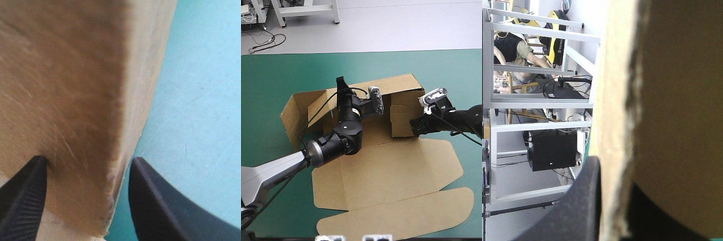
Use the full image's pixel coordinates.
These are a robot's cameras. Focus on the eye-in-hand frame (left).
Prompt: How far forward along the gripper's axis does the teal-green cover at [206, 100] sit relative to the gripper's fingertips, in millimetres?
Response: 94 millimetres from the fingertips.

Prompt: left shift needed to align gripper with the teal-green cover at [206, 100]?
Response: No.

